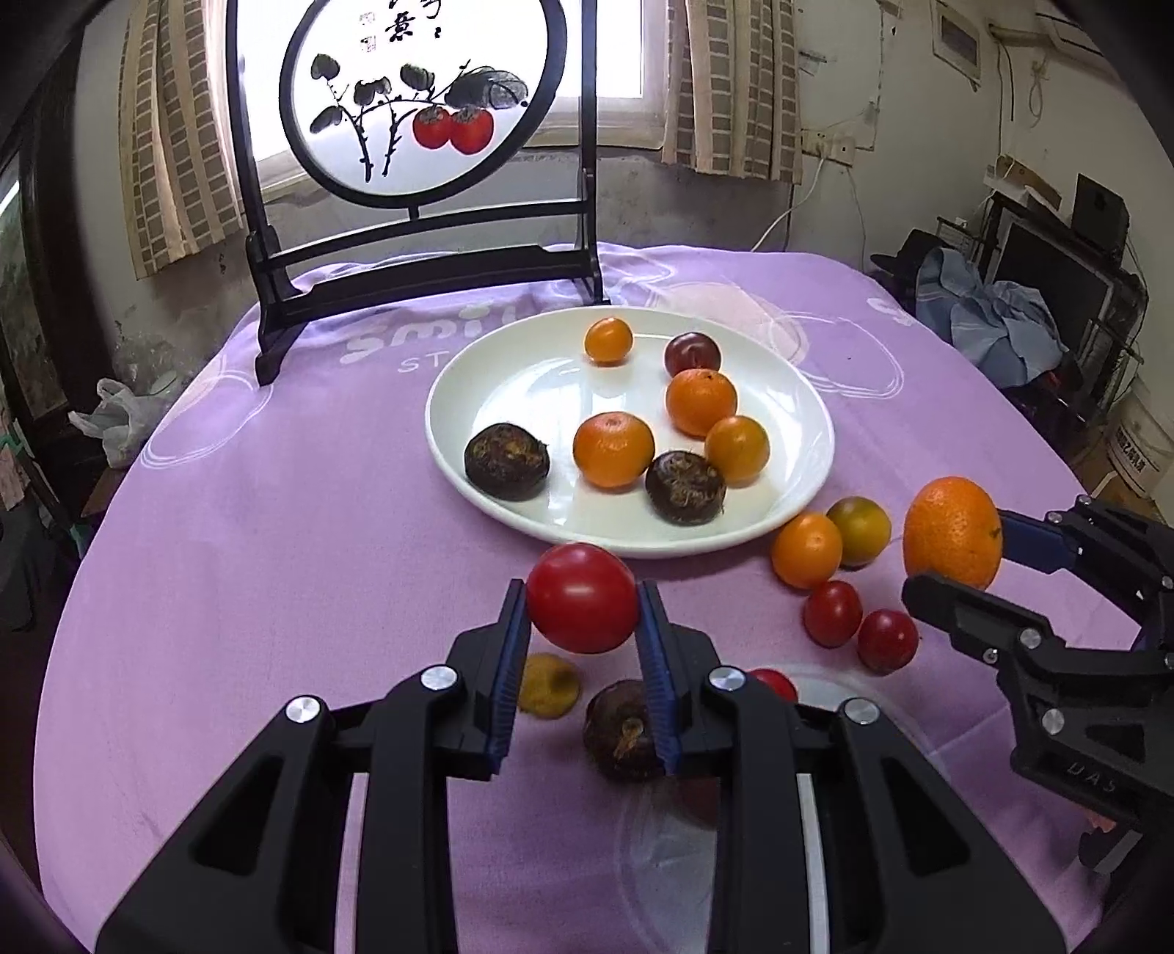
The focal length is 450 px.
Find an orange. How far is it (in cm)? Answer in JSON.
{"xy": [952, 531], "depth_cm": 10.2}
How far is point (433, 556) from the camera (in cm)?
22.3
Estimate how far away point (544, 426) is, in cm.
29.0
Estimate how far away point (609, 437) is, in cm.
23.0
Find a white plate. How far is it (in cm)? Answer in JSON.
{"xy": [807, 410], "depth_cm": 27.1}
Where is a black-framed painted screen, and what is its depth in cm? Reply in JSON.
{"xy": [417, 147], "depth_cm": 30.7}
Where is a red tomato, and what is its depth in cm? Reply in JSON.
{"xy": [582, 599], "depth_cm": 10.6}
